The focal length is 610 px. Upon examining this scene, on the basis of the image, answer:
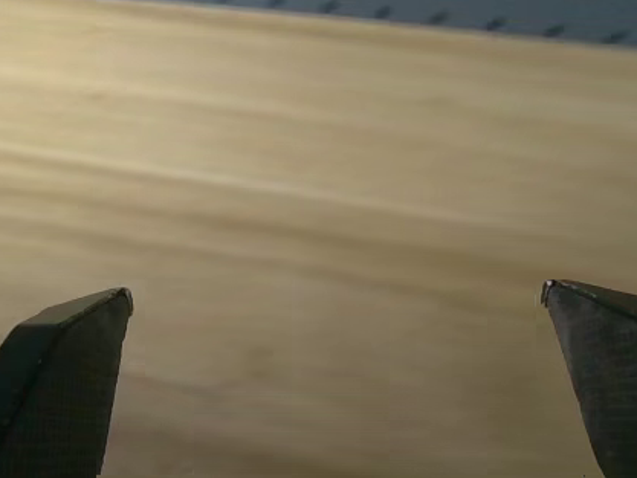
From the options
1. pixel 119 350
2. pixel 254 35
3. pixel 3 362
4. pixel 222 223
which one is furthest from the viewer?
pixel 254 35

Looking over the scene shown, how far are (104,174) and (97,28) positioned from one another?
9.6cm

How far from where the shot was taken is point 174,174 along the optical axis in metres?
0.226

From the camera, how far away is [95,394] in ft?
0.275

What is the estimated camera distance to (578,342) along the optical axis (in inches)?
3.80

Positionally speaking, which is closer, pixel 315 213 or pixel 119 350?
pixel 119 350

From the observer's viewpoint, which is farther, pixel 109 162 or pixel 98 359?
pixel 109 162

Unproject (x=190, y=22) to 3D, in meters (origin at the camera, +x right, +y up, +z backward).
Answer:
(-0.060, 0.102, -0.282)

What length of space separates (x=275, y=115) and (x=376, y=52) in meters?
0.057

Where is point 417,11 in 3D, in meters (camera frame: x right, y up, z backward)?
(0.045, 0.103, -0.278)

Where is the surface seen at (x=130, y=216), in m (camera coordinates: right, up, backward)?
(-0.068, 0.008, -0.215)

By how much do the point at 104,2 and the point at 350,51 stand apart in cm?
12.5

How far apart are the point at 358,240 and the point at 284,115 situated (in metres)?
0.069

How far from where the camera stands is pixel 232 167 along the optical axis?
22.8 cm

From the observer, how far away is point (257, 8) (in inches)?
11.28

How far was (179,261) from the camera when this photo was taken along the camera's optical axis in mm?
203

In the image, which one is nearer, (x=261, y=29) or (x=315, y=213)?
(x=315, y=213)

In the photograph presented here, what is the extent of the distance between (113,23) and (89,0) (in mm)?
22

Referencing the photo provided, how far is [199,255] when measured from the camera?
0.670ft

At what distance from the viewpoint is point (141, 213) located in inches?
8.49

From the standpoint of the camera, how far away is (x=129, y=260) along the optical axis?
8.02 inches

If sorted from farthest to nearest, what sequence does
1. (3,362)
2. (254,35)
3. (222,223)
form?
(254,35)
(222,223)
(3,362)

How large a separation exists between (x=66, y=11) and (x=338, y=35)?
0.439 feet
